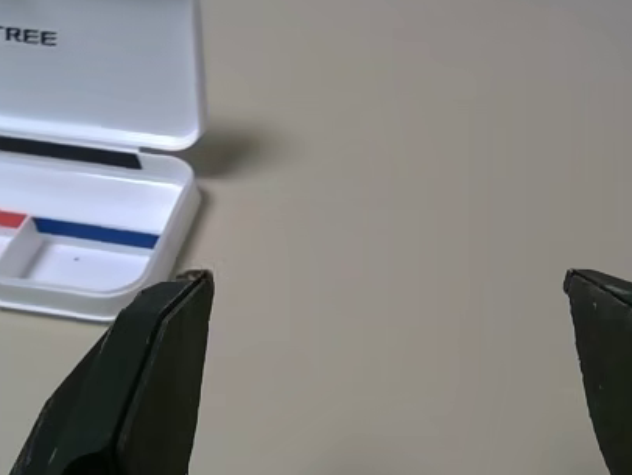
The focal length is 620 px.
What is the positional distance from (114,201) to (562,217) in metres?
0.21

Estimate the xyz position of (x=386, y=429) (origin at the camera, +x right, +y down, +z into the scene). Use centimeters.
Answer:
(2.5, 6.8, 21.5)

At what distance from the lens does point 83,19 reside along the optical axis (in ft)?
0.85

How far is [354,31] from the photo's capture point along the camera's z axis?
416mm

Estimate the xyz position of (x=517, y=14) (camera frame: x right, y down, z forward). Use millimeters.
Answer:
(145, -160, 440)

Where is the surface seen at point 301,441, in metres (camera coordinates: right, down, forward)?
(-0.005, 0.071, 0.213)

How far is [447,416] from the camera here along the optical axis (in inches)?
8.62

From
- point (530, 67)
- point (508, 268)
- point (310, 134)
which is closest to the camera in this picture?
point (508, 268)

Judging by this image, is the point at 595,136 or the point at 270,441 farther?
the point at 595,136

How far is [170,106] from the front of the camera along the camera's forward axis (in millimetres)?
280

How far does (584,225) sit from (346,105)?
0.483 ft

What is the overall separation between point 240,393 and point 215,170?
0.13 metres

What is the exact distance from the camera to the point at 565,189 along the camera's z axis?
0.31m

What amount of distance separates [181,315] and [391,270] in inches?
6.77

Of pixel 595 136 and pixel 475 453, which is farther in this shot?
pixel 595 136

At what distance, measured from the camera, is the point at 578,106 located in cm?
35.8

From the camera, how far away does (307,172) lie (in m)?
0.31

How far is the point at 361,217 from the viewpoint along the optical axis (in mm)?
291

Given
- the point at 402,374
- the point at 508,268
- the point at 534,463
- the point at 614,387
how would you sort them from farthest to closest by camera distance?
1. the point at 508,268
2. the point at 402,374
3. the point at 534,463
4. the point at 614,387

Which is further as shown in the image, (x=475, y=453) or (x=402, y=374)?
(x=402, y=374)

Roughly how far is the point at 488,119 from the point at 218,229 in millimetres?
168

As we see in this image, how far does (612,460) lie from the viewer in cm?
9.6

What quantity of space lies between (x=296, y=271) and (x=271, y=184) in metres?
0.06
